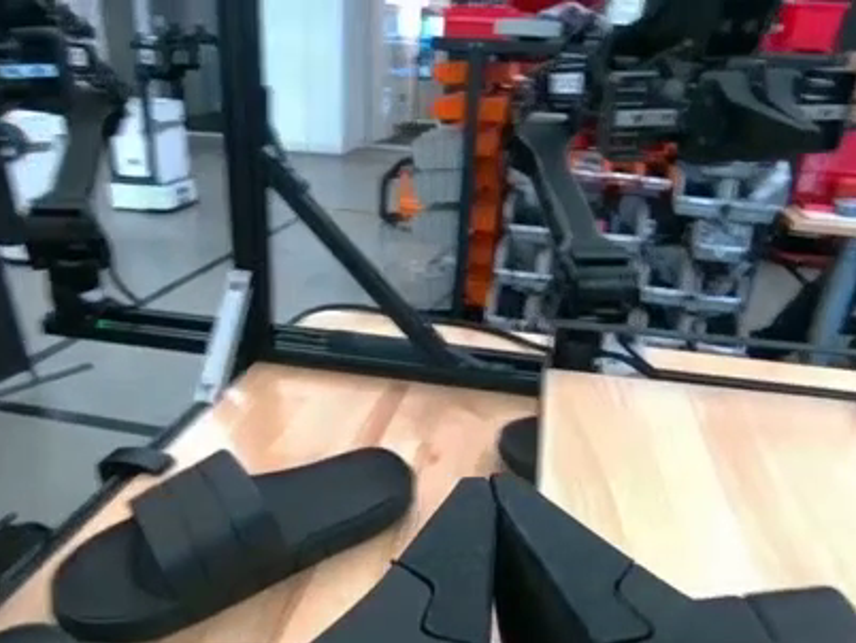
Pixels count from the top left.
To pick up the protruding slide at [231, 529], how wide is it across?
approximately 93 millimetres
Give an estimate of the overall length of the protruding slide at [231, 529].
approximately 254 millimetres
